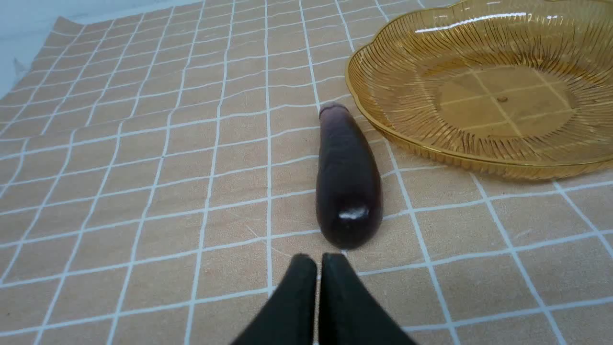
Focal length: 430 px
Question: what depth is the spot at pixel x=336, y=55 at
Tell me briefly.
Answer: The spot at pixel x=336, y=55 sits 46.6 cm from the camera.

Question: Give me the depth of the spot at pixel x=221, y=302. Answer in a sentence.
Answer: The spot at pixel x=221, y=302 is at a depth of 25.9 cm.

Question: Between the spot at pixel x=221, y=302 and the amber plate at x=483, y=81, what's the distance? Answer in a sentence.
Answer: As the crow flies, the spot at pixel x=221, y=302 to the amber plate at x=483, y=81 is 28.4 cm.

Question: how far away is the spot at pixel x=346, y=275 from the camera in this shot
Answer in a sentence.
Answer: From the viewpoint of this photo, the spot at pixel x=346, y=275 is 10.0 cm away.

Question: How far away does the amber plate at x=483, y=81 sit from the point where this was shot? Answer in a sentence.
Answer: The amber plate at x=483, y=81 lies at roughly 37.8 cm from the camera.

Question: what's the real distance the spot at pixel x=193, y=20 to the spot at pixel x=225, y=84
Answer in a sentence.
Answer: From the spot at pixel x=193, y=20 to the spot at pixel x=225, y=84 it is 21.1 cm.

